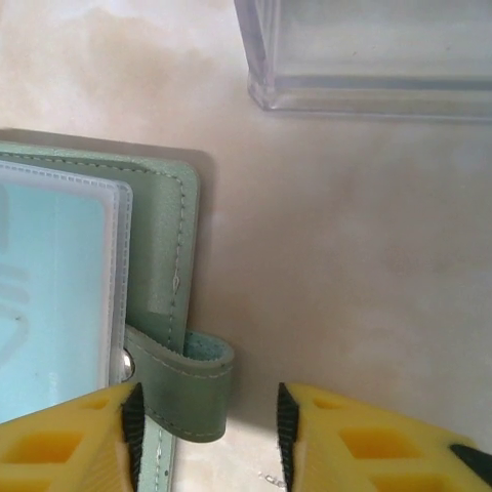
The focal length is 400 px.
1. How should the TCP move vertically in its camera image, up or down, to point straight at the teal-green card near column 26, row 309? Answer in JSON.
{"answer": "up"}
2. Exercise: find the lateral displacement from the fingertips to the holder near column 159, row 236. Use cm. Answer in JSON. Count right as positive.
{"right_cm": -1.3}
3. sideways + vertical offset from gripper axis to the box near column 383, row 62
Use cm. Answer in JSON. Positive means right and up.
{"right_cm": 3.4, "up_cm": 7.2}
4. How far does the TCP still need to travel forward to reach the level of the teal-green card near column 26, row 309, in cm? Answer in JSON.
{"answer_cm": 2.1}
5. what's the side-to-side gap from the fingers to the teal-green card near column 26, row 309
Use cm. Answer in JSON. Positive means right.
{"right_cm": -4.9}
